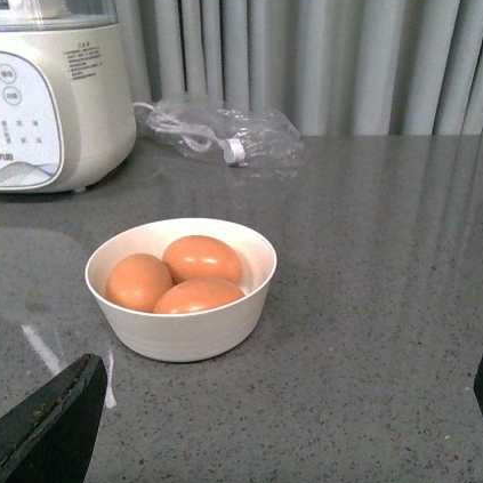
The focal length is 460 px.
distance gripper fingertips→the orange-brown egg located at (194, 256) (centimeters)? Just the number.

20.8

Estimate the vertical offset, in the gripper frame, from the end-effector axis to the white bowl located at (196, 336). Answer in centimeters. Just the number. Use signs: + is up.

-8.8

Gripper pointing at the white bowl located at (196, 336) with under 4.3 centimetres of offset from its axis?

Nope.

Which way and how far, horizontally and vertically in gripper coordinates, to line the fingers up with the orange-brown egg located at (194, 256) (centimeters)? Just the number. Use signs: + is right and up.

-4.2, -7.7

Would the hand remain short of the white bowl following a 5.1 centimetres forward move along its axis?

Yep.

